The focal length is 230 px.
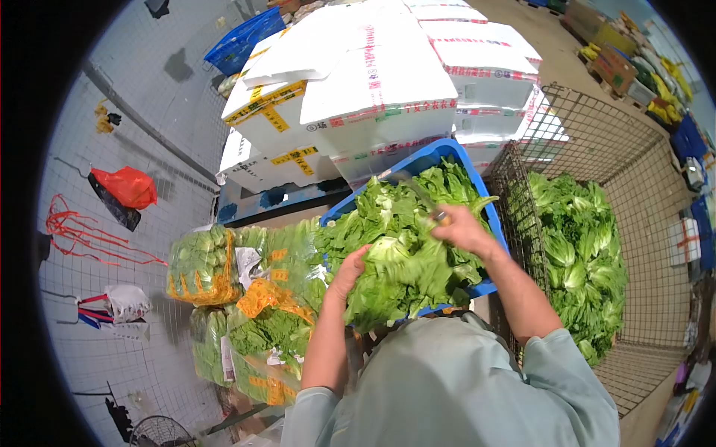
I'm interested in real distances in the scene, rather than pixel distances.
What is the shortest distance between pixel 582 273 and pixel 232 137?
7.161ft

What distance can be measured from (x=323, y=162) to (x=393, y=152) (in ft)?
2.08

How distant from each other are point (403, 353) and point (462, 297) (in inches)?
12.82

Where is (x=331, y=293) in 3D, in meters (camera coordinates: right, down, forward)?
(-0.116, 0.108, 0.441)

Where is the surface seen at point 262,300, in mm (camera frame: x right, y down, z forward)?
(-439, 211, 688)

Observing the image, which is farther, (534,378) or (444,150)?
(444,150)

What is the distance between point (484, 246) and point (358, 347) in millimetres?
883

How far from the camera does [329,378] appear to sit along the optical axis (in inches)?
14.04

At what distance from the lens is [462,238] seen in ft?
1.24

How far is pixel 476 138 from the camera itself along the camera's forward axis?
3.067 feet

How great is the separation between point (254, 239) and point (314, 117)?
0.85 metres

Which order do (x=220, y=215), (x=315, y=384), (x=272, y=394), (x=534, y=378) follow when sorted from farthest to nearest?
(x=220, y=215)
(x=272, y=394)
(x=315, y=384)
(x=534, y=378)

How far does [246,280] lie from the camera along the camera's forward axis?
104.9cm

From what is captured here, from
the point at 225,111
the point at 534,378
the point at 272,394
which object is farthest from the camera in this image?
the point at 225,111

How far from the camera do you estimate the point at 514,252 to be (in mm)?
1043

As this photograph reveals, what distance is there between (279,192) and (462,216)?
4.967 feet

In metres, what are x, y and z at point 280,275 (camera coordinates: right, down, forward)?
(-0.543, 0.179, 1.043)

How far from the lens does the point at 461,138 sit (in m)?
0.93

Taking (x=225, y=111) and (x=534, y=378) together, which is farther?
(x=225, y=111)

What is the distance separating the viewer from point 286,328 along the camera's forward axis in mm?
890

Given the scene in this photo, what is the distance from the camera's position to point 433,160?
0.73 m

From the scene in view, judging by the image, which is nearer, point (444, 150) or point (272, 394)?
point (444, 150)

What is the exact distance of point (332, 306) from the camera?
43.3cm
